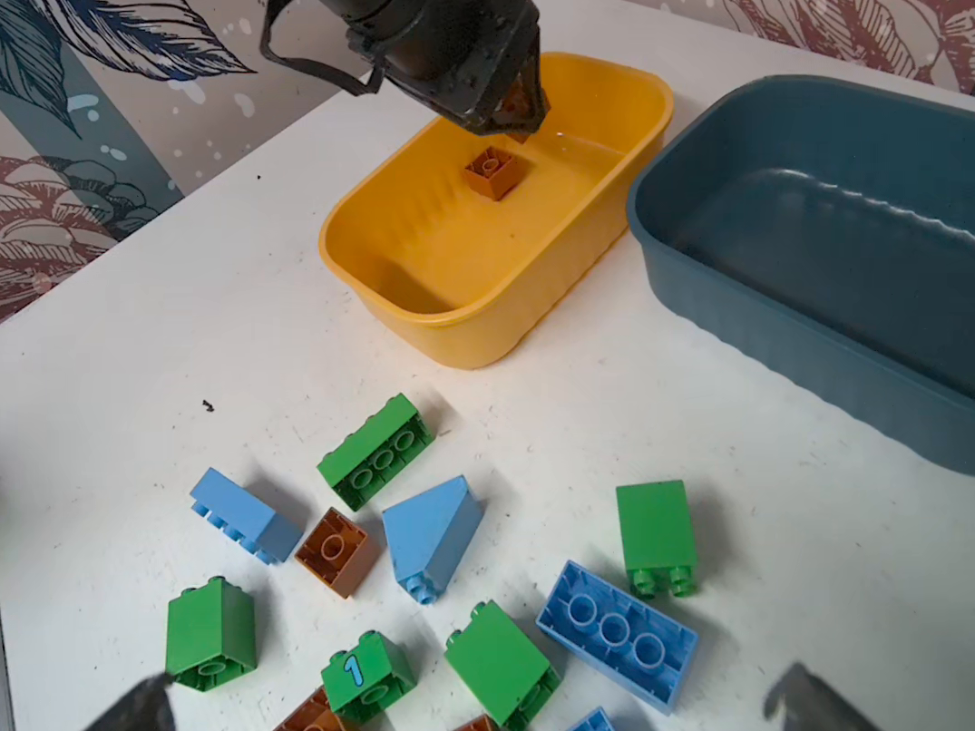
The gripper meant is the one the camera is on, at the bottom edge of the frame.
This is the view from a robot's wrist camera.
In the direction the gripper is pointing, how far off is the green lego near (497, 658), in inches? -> Roughly 4.8 inches.
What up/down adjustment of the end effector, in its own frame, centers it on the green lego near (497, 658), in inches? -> 5.6 inches down.
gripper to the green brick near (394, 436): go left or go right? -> Left.
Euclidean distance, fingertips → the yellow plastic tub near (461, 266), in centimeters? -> Roughly 38.1 centimeters.
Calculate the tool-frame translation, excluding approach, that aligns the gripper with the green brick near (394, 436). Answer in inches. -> 1.8 inches to the left, 4.5 inches down.
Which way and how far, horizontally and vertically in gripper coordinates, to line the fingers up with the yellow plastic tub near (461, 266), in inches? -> 0.4 inches to the left, 2.5 inches down.
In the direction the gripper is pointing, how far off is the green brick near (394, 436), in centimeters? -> Roughly 24.1 centimeters.
